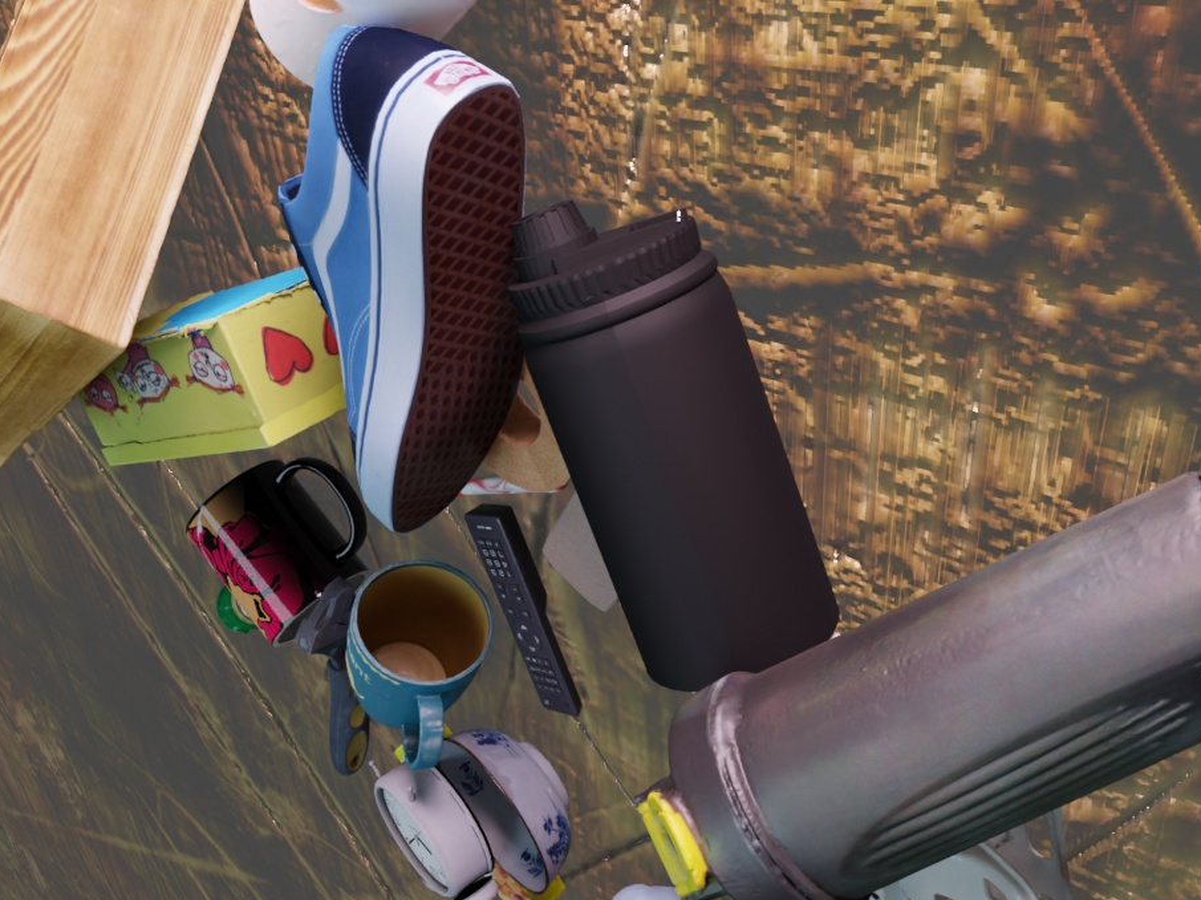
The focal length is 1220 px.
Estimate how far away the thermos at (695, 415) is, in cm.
49.8
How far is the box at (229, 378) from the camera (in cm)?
69.9
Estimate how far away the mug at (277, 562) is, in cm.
81.6
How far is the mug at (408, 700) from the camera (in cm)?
74.9
